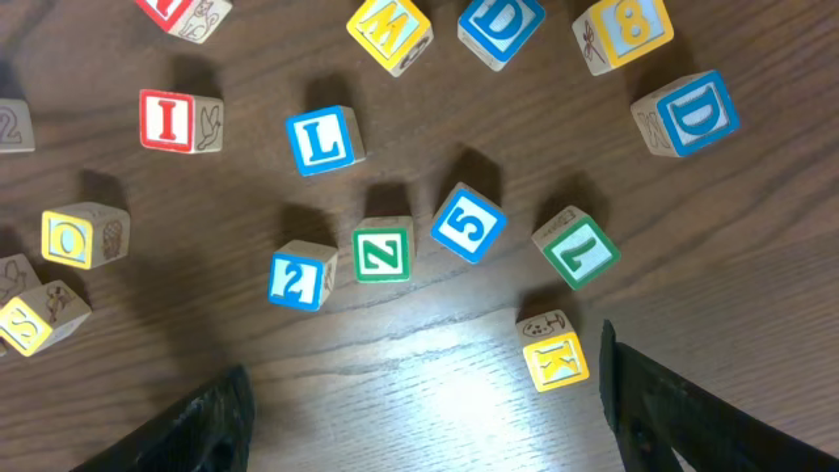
Prompt: Suppose the wrist-camera picture is spun 180 degrees. Of the blue-lettered cube @ (469,222) or the yellow cube @ (548,340), which ends up closer to the image's top?
Response: the yellow cube

Prompt: To blur out the yellow cube @ (548,340) for privacy, which half of the image should I blur, right or left?
Response: right

